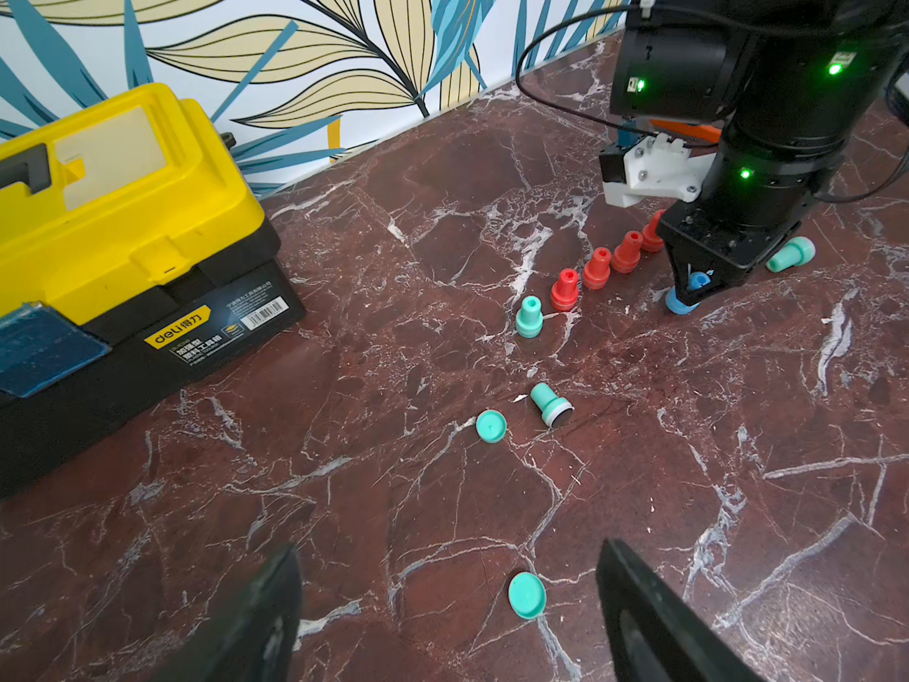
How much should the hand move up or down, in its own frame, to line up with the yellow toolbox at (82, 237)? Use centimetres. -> up: 3.1 centimetres
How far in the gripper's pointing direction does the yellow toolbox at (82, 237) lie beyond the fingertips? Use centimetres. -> 18.8 centimetres
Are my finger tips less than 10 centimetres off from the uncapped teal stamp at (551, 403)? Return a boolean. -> false
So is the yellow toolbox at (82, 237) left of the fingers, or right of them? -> left
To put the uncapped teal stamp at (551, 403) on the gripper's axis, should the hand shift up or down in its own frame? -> down
